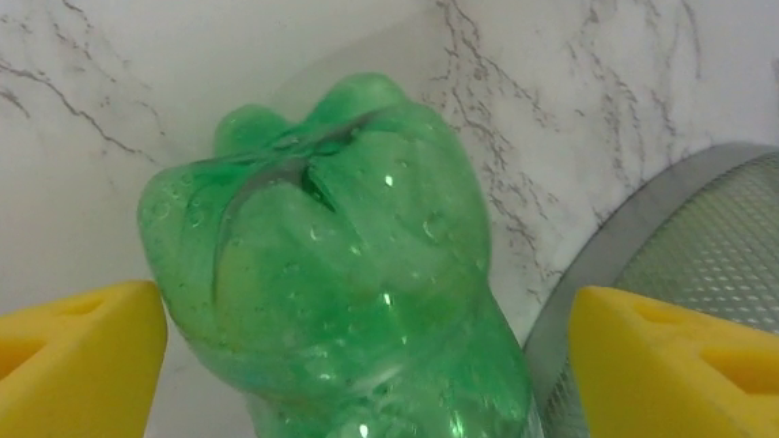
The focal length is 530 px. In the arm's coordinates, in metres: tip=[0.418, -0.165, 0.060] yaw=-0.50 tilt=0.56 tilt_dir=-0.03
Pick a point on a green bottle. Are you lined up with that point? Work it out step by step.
Green bottle: pixel (321, 253)
Where the gripper would land: (365, 309)
Error right in the picture: about -0.010 m
Error up in the picture: about 0.015 m
Picture right, in the arm's axes = (cos(yaw), sin(yaw)) = (cos(-0.50), sin(-0.50)) = (0.878, -0.479)
Picture up, in the arm's axes = (-sin(yaw), cos(yaw)) = (0.479, 0.878)
Move = error right * picture right + error up * picture up = -0.010 * (0.878, -0.479) + 0.015 * (0.479, 0.878) = (-0.002, 0.018) m
Target = tip + move = (0.418, -0.165) + (-0.002, 0.018) = (0.416, -0.147) m
Distance to move = sqrt((-0.002)^2 + 0.018^2) = 0.018 m
Lined up (within 0.02 m)? 0.018 < 0.02, so yes
